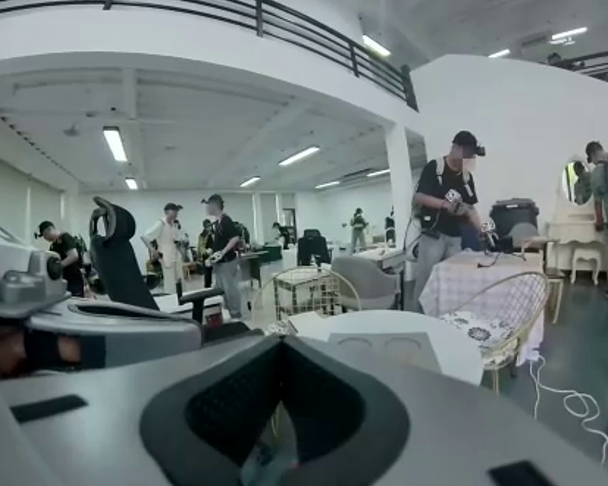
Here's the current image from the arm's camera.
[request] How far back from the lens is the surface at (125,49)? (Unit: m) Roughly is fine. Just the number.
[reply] 1.0
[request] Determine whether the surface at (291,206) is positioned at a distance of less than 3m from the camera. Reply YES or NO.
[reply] NO
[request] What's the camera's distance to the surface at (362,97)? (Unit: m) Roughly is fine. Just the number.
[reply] 2.4
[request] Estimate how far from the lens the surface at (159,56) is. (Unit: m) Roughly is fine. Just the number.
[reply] 1.2
